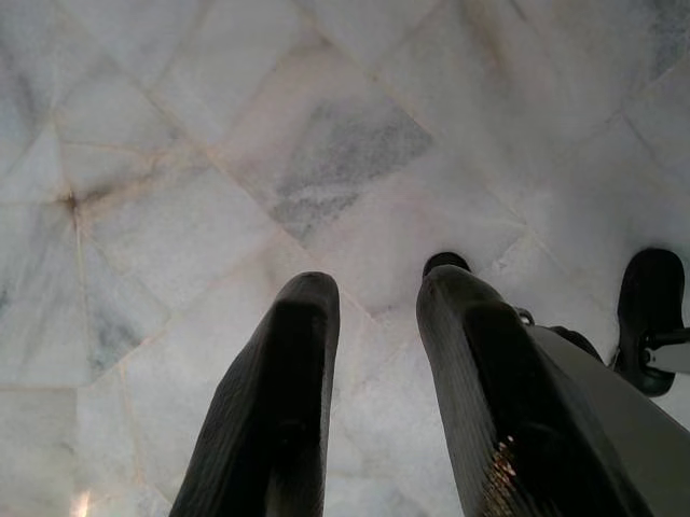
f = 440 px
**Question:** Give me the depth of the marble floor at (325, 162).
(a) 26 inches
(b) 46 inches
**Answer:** a

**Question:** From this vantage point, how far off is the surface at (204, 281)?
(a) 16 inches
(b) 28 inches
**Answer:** b

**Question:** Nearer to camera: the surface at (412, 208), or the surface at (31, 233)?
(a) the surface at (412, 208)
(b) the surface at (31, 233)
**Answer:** a

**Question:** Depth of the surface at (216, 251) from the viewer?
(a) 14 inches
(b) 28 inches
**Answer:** b

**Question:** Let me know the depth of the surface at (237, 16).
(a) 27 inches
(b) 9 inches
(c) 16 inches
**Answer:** a

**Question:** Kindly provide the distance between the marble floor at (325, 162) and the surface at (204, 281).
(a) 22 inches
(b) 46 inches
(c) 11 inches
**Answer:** c

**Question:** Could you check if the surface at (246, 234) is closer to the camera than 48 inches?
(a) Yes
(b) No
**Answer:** a

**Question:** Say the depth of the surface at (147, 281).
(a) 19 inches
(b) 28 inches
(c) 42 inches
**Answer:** b

